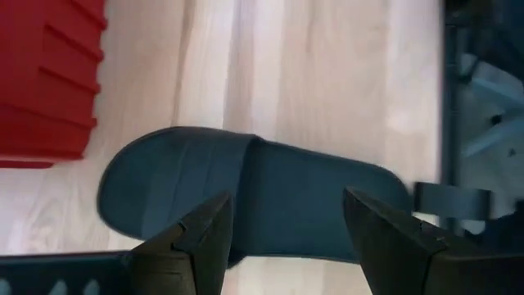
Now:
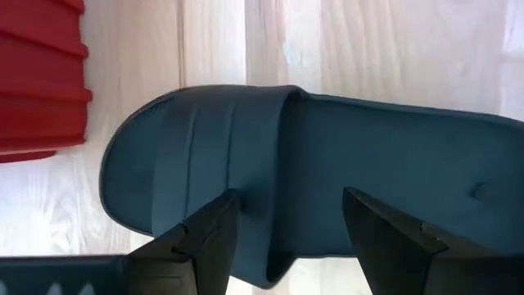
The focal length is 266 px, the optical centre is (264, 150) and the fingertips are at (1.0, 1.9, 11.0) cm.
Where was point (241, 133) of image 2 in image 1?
[217, 161]
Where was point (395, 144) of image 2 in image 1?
[318, 179]
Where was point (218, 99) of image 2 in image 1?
[205, 137]
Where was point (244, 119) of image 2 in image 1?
[220, 152]
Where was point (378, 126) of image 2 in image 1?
[309, 166]
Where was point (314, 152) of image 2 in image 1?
[265, 180]
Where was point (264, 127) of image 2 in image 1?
[233, 159]
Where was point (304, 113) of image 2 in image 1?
[262, 153]
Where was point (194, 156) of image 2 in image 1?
[183, 176]
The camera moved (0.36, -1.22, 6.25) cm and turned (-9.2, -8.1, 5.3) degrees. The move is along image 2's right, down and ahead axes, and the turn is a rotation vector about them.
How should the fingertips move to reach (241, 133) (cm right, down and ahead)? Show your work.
Same point in image 1: (217, 161)
Lens distortion: small
Without the rotation = (217, 161) rotated by (9.2, 8.1, -5.3) degrees = (254, 121)
Parallax in x = 254 - 241 = 13 px
Pixels from centre = 254 - 264 = -10 px
Depth = (focal length · move right - pixels from centre · move ahead) / parallax = (266 · 0.36 - (-10) · 6.25) / 13 = (95.76 - (-62.5)) / 13 = 158.26 / 13 = 12.2 cm
Right of the camera = (x - centre x) · depth / focal length = (241 - 264) · 12.2 / 266 = -1.1 cm
Down from the camera = (y - centre y) · depth / focal length = (133 - 150) · 12.2 / 266 = -0.8 cm
From the fingertips = (right, down, depth) - fingertips = (-1.1, -0.8, 12.2) - (1.0, 1.9, 11.0) = (-2.1, -2.7, 1.2) cm
Between the fingers? no
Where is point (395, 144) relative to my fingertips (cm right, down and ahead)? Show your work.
Same point in image 1: (318, 179)
Lens distortion: small
Without the rotation = (318, 179) rotated by (9.2, 8.1, -5.3) degrees = (359, 129)
Parallax in x = 359 - 395 = -36 px
Pixels from centre = 359 - 264 = 95 px
Depth = (focal length · move right - pixels from centre · move ahead) / parallax = (266 · 0.36 - 95 · 6.25) / (-36) = (95.76 - 593.75) / (-36) = -497.99 / (-36) = 13.8 cm
Right of the camera = (x - centre x) · depth / focal length = (395 - 264) · 13.8 / 266 = 6.8 cm
Down from the camera = (y - centre y) · depth / focal length = (144 - 150) · 13.8 / 266 = -0.3 cm
From the fingertips = (right, down, depth) - fingertips = (6.8, -0.3, 13.8) - (1.0, 1.9, 11.0) = (5.8, -2.2, 2.8) cm
Between the fingers? no
